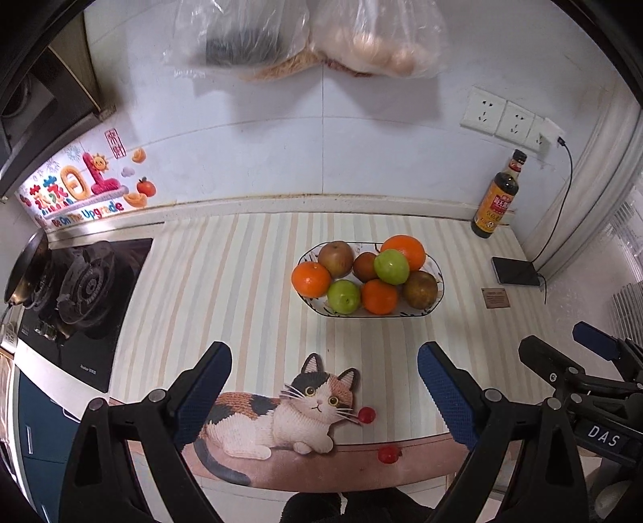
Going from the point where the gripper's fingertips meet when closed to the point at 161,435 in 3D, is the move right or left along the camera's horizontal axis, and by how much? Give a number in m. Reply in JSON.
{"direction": "left", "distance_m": 0.046}

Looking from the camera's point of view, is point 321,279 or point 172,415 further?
point 321,279

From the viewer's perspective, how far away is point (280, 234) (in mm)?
531

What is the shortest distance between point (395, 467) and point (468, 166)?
1.964 ft

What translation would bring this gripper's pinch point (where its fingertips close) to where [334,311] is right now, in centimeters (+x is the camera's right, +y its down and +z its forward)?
(1.9, 2.9, 28.2)

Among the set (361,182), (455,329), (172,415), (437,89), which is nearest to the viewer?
(172,415)

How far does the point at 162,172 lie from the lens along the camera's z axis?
447mm

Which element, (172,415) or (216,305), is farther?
(216,305)

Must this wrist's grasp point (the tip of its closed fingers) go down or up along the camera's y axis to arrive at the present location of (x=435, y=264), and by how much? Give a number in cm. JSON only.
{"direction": "up", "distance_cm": 5.2}

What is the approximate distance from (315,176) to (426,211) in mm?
283

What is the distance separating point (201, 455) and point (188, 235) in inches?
18.95

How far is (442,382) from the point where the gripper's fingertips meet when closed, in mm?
67

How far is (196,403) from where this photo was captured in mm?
73

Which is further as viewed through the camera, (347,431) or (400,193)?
(400,193)

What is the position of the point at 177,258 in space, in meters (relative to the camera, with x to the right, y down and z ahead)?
(-0.333, -0.034, 0.493)

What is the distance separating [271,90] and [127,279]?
0.525 metres

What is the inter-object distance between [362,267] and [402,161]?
0.798 feet

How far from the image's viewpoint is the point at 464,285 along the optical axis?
18.05 inches

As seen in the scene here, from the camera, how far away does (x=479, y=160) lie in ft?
1.383

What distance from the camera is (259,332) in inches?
16.10

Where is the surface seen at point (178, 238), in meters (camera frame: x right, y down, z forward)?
(-0.357, -0.086, 0.527)

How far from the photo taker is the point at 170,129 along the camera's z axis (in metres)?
0.361

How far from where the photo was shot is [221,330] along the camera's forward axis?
408mm

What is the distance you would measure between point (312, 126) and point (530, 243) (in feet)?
2.141

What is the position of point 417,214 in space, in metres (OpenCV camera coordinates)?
(0.233, -0.145, 0.563)

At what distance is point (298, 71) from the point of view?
29.9 cm

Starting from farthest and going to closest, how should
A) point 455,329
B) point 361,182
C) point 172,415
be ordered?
point 361,182, point 455,329, point 172,415
